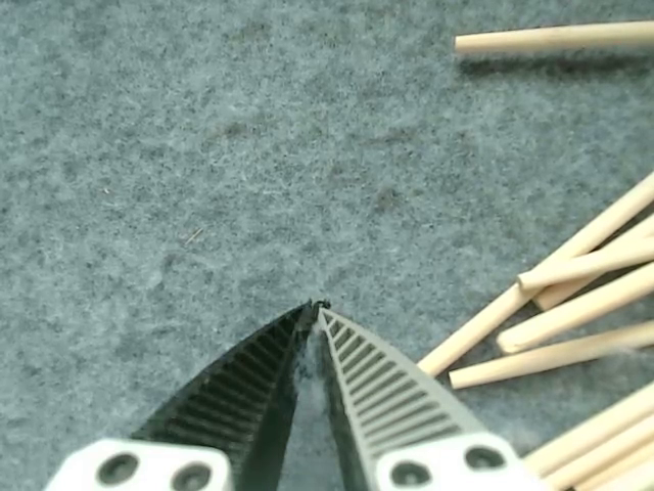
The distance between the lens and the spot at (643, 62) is 12.5 centimetres.
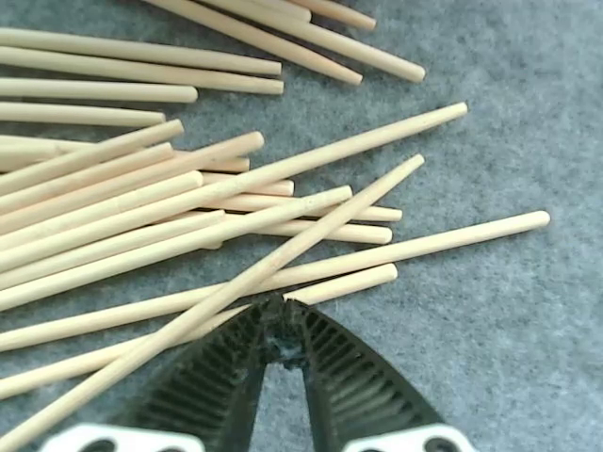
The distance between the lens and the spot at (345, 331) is 10.6 centimetres.
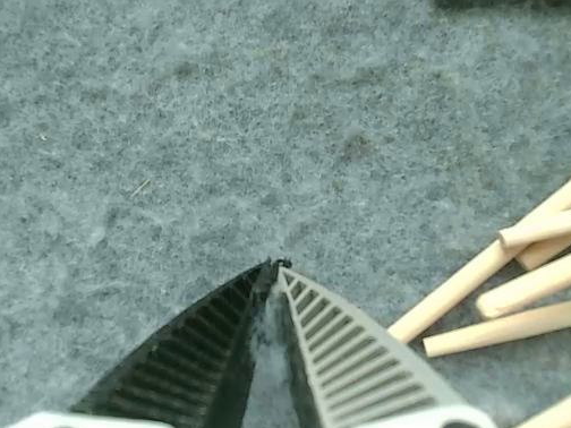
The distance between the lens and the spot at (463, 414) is 7.6 centimetres.
